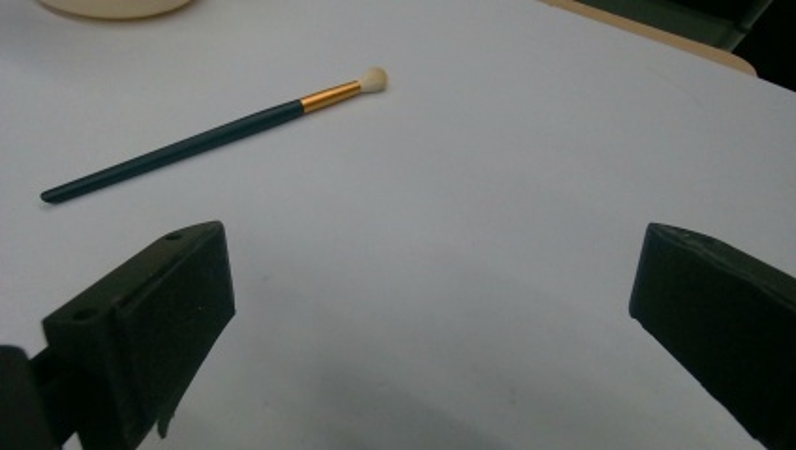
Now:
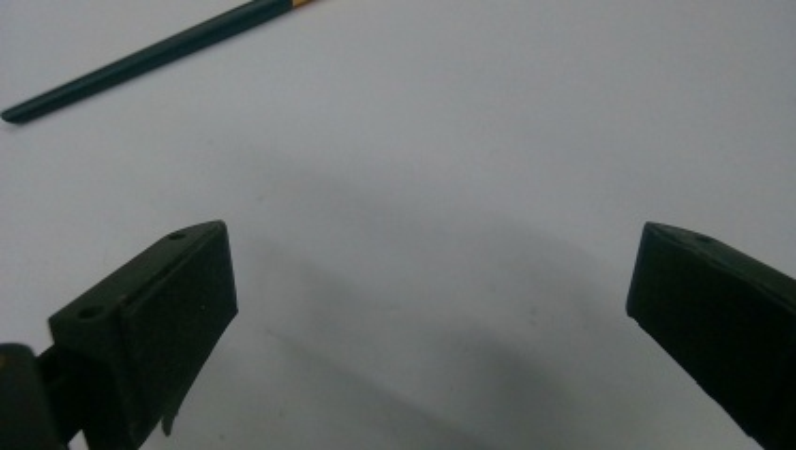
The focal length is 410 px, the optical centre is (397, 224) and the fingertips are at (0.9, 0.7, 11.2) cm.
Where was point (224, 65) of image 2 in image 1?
[240, 160]
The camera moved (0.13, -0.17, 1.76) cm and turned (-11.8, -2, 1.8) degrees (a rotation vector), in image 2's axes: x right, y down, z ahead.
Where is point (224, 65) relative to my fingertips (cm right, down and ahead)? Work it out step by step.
Same point in image 1: (240, 160)
Lens distortion: small
Corrected for the turn = (240, 160) rotated by (11.8, 2, -1.8) degrees = (245, 76)
Shift in x = 245 - 224 = 21 px
Pixels from centre = 245 - 397 = -152 px
Depth = (focal length × move right - pixels from centre × move ahead) / shift = (410 × 0.13 - (-152) × 1.76) / 21 = (53.3 - (-267.52)) / 21 = 320.82 / 21 = 15.3 cm
Right of the camera = (x - centre x) × depth / focal length = (224 - 397) × 15.3 / 410 = -6.5 cm
Down from the camera = (y - centre y) × depth / focal length = (65 - 224) × 15.3 / 410 = -5.9 cm
From the fingertips = (right, down, depth) - fingertips = (-6.5, -5.9, 15.3) - (0.9, 0.7, 11.2) = (-7.4, -6.6, 4.1) cm
If I closed now, would that point be between the fingertips? no
